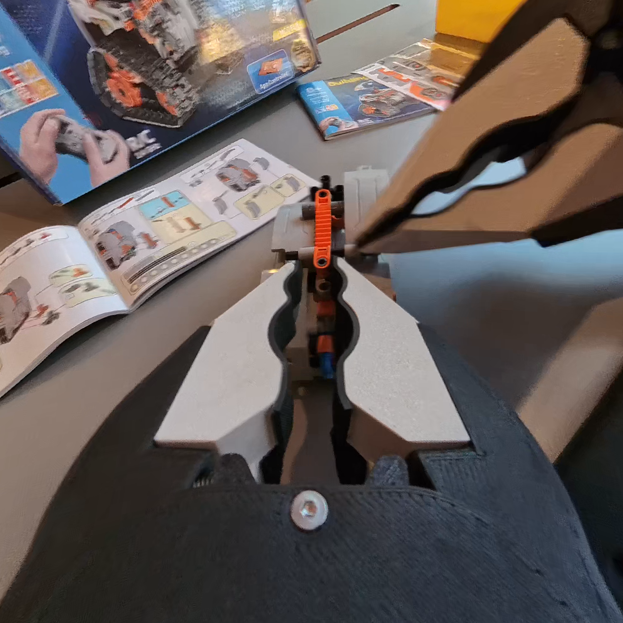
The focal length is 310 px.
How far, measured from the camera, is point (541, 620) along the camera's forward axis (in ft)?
0.136

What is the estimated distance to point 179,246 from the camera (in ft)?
0.793

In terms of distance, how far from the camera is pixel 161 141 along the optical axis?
0.946 feet

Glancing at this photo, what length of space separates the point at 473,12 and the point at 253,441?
55.2 cm

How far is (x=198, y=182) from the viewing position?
29.4cm

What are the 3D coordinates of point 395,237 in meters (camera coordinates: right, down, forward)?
(0.036, -0.032, 0.129)

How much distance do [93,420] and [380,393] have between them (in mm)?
186

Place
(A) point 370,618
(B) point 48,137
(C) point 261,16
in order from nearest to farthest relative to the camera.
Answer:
(A) point 370,618, (B) point 48,137, (C) point 261,16

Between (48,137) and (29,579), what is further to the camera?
(48,137)

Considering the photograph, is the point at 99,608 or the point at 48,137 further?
the point at 48,137

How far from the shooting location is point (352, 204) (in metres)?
0.163

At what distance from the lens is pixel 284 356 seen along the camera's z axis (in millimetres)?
151

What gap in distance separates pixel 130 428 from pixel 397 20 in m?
0.650

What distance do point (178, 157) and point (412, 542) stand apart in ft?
1.229

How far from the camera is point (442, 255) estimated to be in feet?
0.709

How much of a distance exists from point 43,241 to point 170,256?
0.111 meters

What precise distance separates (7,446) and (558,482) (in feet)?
0.837

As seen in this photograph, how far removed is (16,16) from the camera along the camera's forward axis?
8.40 inches

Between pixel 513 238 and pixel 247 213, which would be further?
pixel 247 213

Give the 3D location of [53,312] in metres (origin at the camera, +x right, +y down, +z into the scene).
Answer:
(-0.172, -0.001, 0.212)

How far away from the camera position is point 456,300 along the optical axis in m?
0.196

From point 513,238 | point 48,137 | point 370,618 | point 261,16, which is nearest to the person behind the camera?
point 370,618

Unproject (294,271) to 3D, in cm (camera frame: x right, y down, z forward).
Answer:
(-0.7, -1.7, 12.2)
